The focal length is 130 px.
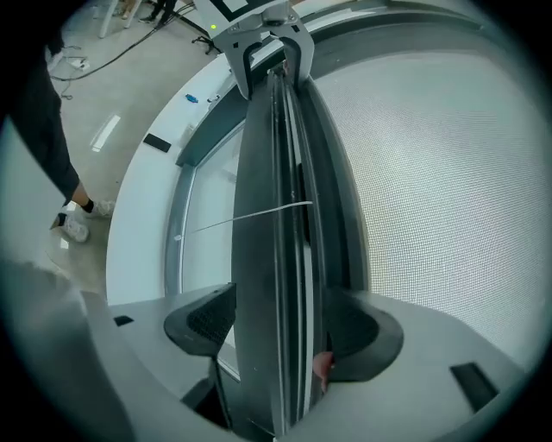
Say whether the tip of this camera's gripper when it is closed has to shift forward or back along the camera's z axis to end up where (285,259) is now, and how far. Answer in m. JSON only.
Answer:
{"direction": "forward", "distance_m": 0.025}

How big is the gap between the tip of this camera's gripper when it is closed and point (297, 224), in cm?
6.8

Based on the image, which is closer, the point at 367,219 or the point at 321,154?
the point at 321,154

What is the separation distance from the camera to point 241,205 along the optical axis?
186 millimetres

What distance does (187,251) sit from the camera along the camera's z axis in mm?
551

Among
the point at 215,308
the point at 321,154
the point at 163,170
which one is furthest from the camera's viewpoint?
the point at 163,170

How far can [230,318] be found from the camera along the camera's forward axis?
7.6 centimetres

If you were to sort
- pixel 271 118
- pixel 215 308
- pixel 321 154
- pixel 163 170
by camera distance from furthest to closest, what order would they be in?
pixel 163 170, pixel 271 118, pixel 321 154, pixel 215 308

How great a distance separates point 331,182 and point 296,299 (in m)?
0.117

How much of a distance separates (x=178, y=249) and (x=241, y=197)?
60.9 centimetres

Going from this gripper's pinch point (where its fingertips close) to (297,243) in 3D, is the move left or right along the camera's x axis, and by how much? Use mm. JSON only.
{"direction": "right", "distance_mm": 27}

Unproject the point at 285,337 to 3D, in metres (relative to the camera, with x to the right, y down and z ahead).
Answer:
(0.008, 0.122, 0.109)

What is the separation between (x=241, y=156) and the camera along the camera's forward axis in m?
0.217

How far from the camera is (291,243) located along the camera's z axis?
136 millimetres

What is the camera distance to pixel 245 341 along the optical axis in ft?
0.435

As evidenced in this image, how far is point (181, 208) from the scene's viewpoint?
1.980 ft

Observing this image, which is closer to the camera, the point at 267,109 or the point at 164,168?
the point at 267,109

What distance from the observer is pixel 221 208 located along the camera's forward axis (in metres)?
0.433

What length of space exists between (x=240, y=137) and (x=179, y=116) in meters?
0.631

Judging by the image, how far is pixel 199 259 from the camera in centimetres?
47.5

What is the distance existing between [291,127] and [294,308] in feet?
0.823

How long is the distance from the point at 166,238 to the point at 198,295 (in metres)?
0.728

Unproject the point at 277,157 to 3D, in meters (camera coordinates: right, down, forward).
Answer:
(-0.001, -0.084, 0.161)

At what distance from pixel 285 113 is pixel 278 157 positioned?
10.7 cm

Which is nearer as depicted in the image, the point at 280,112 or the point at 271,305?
the point at 271,305

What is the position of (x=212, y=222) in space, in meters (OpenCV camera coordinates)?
(-0.244, 0.003, 0.454)

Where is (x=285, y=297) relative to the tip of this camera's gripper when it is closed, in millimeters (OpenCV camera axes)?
(15, 24, 15)
